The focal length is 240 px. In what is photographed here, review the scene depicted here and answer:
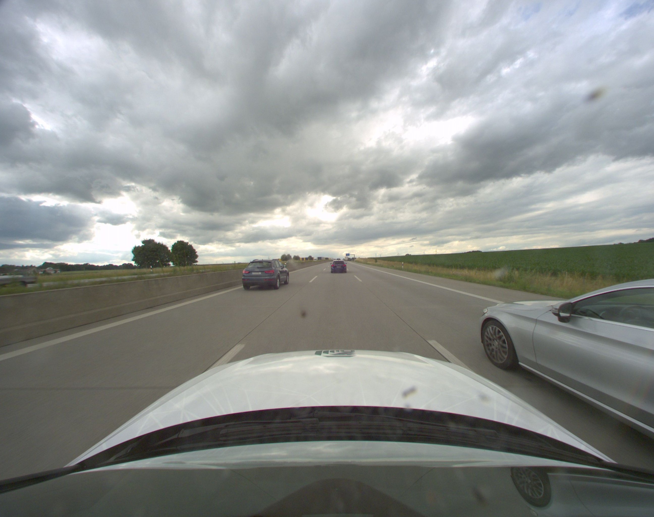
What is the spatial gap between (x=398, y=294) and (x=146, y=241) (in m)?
57.1

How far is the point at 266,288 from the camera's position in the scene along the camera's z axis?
424 inches

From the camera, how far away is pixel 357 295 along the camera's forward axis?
10.3 metres

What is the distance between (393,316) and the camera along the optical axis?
6.48m

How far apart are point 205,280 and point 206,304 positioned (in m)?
3.71

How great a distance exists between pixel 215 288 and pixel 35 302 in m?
7.44

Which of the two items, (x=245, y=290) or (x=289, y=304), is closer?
(x=289, y=304)

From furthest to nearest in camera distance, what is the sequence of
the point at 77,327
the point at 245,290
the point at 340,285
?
the point at 340,285, the point at 245,290, the point at 77,327

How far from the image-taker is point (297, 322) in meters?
6.00

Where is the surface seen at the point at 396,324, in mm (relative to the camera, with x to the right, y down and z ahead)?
(1494, 1533, 5638)

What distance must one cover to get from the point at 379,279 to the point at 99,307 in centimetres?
1547

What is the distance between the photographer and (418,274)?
74.2 ft

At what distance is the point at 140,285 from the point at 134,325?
8.24ft

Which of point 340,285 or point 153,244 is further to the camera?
point 153,244

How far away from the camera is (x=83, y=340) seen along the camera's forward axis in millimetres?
4714

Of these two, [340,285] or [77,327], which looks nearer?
[77,327]

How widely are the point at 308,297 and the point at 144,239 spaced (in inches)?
2194

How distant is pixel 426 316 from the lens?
20.7ft

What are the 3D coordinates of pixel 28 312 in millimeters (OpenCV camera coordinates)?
(-6128, 1100, 4948)

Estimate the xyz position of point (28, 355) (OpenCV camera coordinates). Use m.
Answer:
(-4.91, 1.58, 3.97)

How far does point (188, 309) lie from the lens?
7.75 m

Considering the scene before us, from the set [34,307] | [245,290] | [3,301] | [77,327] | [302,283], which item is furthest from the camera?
[302,283]

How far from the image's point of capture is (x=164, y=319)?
639cm
